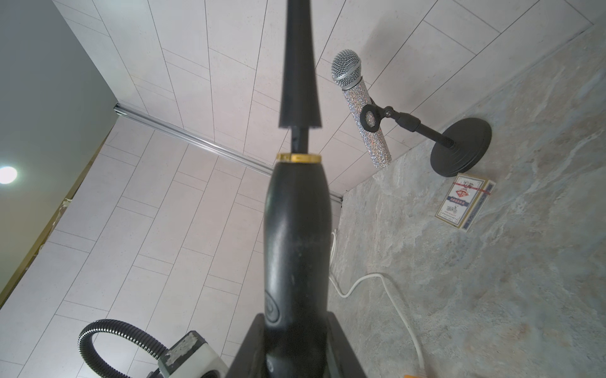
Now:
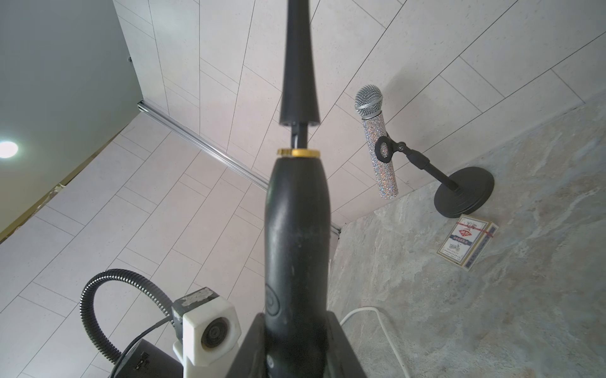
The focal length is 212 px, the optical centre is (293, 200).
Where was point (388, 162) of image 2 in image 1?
[376, 130]
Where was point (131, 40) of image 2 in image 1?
[86, 42]
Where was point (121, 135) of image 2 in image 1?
[106, 145]
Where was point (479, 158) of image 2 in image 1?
[476, 105]
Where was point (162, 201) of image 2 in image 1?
[162, 203]
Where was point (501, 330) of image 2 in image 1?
[498, 288]
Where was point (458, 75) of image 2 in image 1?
[444, 16]
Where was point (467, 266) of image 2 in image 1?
[465, 228]
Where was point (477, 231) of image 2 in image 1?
[474, 191]
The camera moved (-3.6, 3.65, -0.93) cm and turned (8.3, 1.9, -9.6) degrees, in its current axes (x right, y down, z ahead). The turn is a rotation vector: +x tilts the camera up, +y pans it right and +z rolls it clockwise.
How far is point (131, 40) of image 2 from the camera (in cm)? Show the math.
Match in image 1: (86, 42)
Lens distortion: small, but non-square pixels can throw off triangulation
Depth: about 63.9 cm
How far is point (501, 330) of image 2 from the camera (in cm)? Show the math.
Match in image 1: (498, 288)
Lens distortion: small, but non-square pixels can throw off triangulation
Depth: about 29.7 cm
